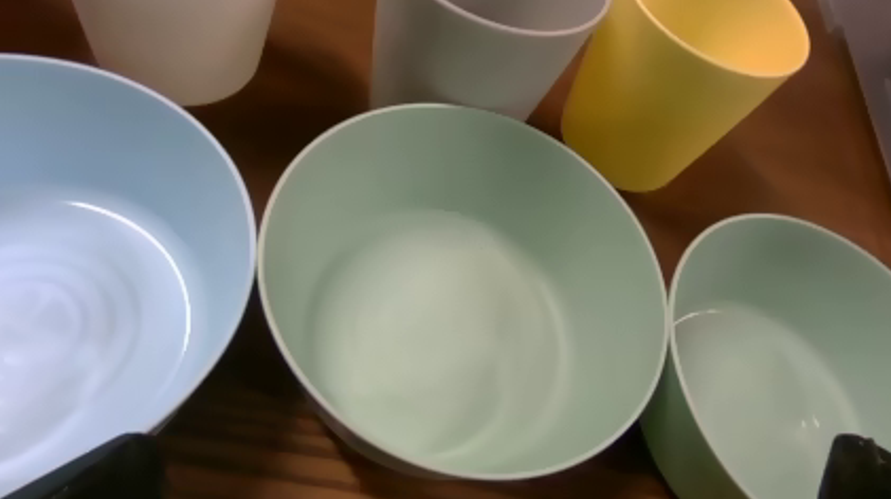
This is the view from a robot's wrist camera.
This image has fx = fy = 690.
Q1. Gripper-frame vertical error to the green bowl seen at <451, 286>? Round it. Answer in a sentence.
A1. In gripper coordinates, the vertical correction needed to align with the green bowl seen at <451, 286> is 5 cm down.

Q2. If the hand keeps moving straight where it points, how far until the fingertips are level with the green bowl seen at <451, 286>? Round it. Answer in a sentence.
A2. To be level with the green bowl seen at <451, 286>, the gripper must still advance 13 cm.

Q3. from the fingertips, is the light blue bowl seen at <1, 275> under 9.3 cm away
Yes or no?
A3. no

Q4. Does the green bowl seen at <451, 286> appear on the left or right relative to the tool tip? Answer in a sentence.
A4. The green bowl seen at <451, 286> lies to the gripper's left.

